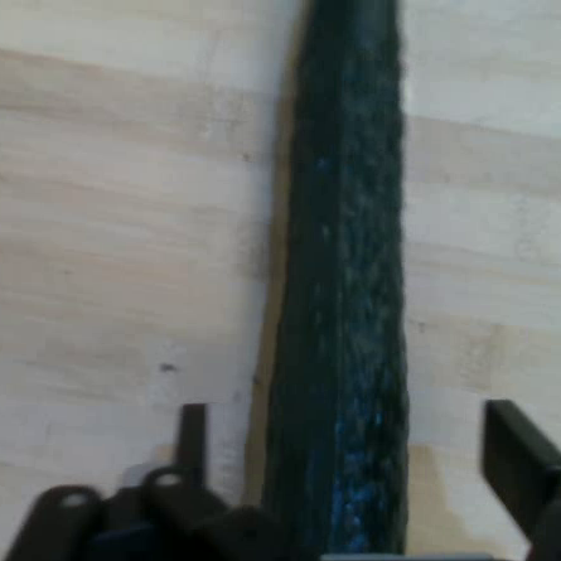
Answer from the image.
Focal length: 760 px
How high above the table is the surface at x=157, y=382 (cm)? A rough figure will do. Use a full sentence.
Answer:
Measured up from the table, the surface at x=157, y=382 is at 0 cm.
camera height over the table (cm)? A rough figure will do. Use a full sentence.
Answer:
The camera is 23 cm above the table.
